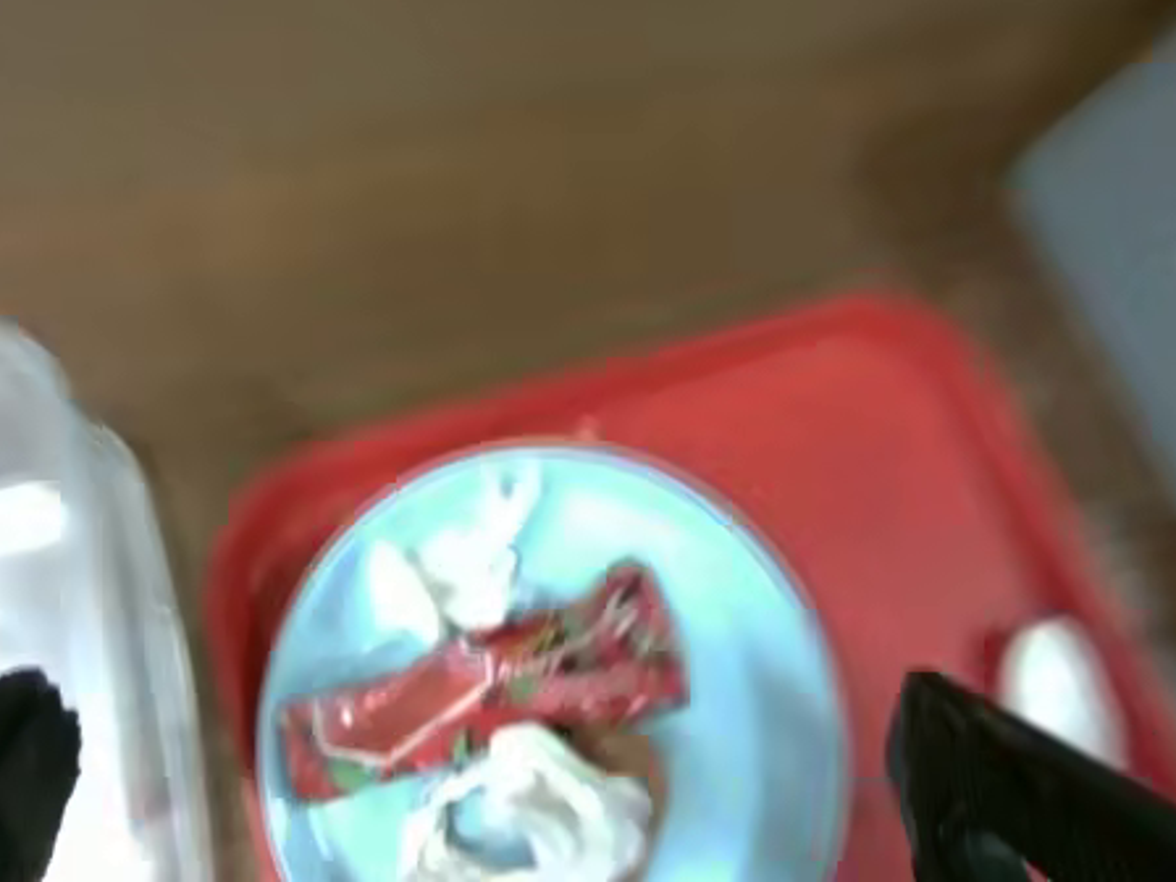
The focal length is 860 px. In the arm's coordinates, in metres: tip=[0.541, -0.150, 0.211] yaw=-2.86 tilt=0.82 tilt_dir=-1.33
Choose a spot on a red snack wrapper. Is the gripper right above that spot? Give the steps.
Red snack wrapper: pixel (494, 694)
Where the gripper would land: (450, 727)
Offset right in the image ≈ 0.014 m
Offset up in the image ≈ 0.009 m
Image right, in the arm's axes = (cos(yaw), sin(yaw)) = (cos(-2.86), sin(-2.86)) = (-0.961, -0.278)
Image up, in the arm's axes = (-sin(yaw), cos(yaw)) = (0.278, -0.961)
Move = offset right × image right + offset up × image up = 0.014 × (-0.961, -0.278) + 0.009 × (0.278, -0.961) = (-0.011, -0.013) m
Goal = tip + move = (0.541, -0.150) + (-0.011, -0.013) = (0.530, -0.163) m
Distance to move = √((-0.011)² + (-0.013)²) = 0.017 m
Lined up (within 0.02 m)? 0.017 < 0.02, so yes
